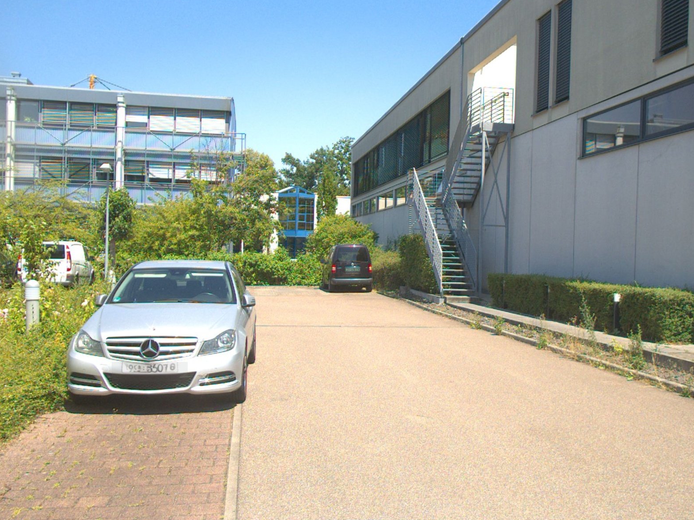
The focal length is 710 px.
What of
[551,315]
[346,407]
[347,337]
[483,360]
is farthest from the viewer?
[551,315]

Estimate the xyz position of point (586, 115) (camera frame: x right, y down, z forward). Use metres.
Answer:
(5.87, -3.36, 17.30)

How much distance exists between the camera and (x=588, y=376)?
9579 millimetres

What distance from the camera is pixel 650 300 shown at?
12159 millimetres

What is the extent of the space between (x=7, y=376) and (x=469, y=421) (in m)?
4.37

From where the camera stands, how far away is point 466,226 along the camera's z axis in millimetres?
26782

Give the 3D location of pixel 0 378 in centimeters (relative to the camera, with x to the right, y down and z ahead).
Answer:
(-311, 102, 648)

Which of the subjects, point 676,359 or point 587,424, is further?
point 676,359

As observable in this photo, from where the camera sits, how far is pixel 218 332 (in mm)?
7178

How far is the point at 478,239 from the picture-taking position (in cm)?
2523

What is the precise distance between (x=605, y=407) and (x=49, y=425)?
5616 millimetres

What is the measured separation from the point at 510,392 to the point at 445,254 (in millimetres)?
18422

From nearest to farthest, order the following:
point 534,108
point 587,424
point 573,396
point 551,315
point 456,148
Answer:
point 587,424 → point 573,396 → point 551,315 → point 534,108 → point 456,148

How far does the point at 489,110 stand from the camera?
88.1 ft

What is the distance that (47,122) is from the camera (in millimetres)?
42498

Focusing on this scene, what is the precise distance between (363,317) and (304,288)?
12768 millimetres

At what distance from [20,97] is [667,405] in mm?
41438

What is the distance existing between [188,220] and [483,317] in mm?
19231

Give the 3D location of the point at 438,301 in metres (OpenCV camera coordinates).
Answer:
(2.77, 1.19, 21.49)

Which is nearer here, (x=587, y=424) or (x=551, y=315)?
(x=587, y=424)

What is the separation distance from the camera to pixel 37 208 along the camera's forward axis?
32.0 m

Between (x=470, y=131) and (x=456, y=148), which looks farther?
(x=456, y=148)

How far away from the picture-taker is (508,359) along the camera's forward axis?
11195mm
